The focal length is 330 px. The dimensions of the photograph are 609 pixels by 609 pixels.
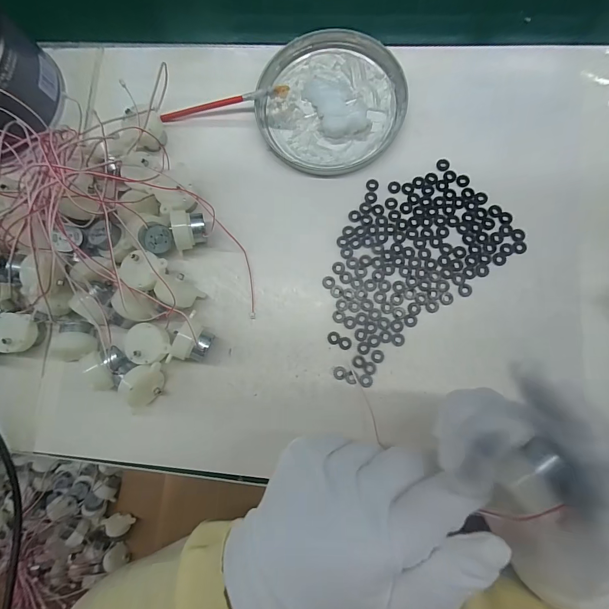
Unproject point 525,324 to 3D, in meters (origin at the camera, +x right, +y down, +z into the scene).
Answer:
(0.175, 0.016, 0.260)

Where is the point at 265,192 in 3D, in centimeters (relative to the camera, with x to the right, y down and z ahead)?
(-3.5, -10.0, 29.4)

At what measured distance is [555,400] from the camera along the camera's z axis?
24.6 centimetres

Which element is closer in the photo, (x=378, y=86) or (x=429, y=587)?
(x=429, y=587)

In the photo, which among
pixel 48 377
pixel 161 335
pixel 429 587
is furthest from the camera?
pixel 48 377

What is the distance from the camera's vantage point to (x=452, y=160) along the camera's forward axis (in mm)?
284

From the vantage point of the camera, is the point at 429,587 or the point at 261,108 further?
the point at 261,108

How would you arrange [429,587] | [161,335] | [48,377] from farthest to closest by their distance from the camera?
[48,377], [161,335], [429,587]

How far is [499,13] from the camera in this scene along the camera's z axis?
0.428m

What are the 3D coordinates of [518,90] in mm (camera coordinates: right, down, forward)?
(188, -188, 290)

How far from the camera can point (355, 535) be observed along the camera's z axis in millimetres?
152

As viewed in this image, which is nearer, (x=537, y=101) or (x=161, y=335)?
(x=161, y=335)

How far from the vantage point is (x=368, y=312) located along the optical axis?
272 millimetres

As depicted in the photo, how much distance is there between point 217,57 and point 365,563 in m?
0.404

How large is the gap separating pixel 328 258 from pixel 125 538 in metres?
0.512

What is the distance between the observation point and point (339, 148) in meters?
0.295

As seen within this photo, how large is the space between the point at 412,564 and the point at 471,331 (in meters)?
0.170

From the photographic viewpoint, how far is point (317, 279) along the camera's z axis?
11.01 inches

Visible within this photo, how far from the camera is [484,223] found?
10.78 inches

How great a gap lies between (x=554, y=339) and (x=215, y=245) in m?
0.285

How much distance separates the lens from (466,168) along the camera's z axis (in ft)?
0.924

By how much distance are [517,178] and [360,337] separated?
188 mm

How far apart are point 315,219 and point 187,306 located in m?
0.132
